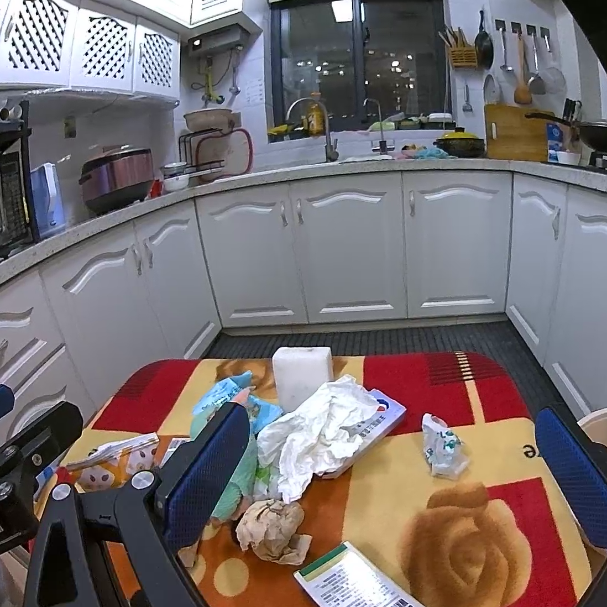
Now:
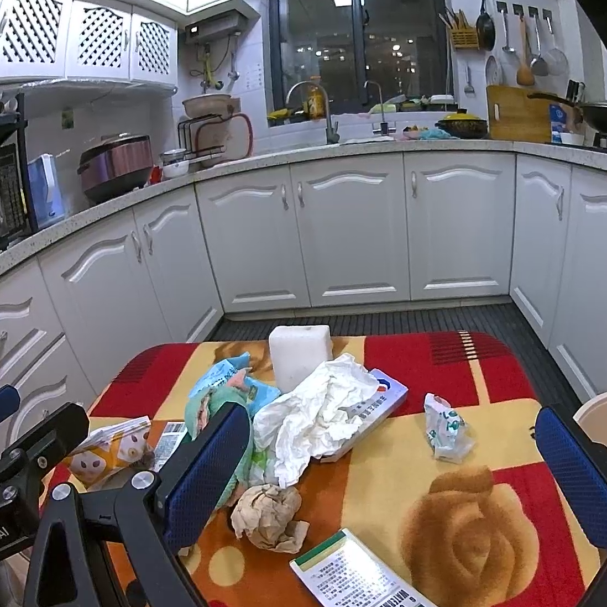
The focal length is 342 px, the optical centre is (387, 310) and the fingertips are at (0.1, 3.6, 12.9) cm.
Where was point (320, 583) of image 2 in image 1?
[324, 593]
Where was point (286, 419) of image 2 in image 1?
[289, 437]
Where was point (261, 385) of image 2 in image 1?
[264, 403]
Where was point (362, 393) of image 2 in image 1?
[362, 413]
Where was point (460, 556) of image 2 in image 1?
[456, 568]
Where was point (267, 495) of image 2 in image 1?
[272, 510]
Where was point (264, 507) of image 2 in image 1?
[269, 521]
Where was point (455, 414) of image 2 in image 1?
[451, 434]
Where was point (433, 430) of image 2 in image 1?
[430, 449]
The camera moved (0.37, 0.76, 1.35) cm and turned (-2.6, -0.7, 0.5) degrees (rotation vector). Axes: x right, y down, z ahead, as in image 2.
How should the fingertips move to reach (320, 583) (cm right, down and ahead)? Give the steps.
Match in image 1: (324, 593)
Lens distortion: too large to triangulate
Depth ≈ 16.1 cm
Right of the camera ≈ -4.2 cm
Down from the camera ≈ 17.2 cm
Offset = (right, down, depth) - fingertips = (-4.2, 17.2, 16.1) - (0.1, 3.6, 12.9) = (-4.3, 13.6, 3.2) cm
Is that point where the fingertips would close? no
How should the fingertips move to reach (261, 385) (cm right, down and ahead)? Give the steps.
Match in image 1: (264, 403)
Lens distortion: too large to triangulate
Depth ≈ 32.4 cm
Right of the camera ≈ -12.7 cm
Down from the camera ≈ 7.7 cm
Offset = (right, down, depth) - fingertips = (-12.7, 7.7, 32.4) - (0.1, 3.6, 12.9) = (-12.8, 4.1, 19.5) cm
Is that point where the fingertips would close? no
